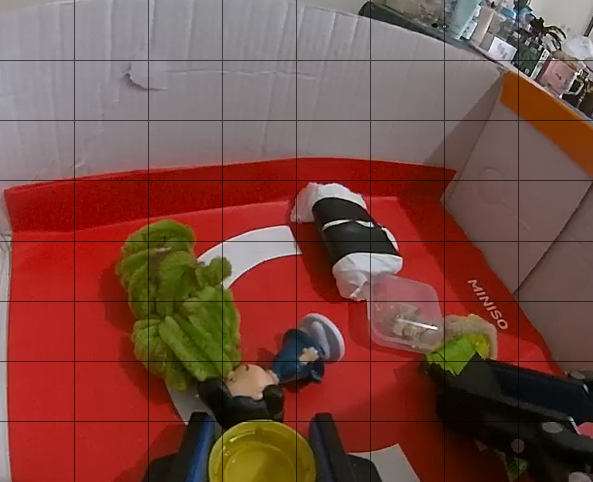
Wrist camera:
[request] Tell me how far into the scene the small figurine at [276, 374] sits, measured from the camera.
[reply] 12.3 centimeters
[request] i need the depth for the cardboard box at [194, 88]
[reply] 15.8 centimeters
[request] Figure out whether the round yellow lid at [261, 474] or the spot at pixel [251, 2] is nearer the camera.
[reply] The round yellow lid at [261, 474]
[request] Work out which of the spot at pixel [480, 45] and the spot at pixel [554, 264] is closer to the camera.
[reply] The spot at pixel [554, 264]
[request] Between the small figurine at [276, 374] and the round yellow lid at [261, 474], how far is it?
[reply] 3.4 centimeters
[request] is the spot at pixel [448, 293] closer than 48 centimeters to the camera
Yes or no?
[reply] Yes
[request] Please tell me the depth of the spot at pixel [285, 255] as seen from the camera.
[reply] 18.9 centimeters
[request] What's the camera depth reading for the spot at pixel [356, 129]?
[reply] 20.5 centimeters
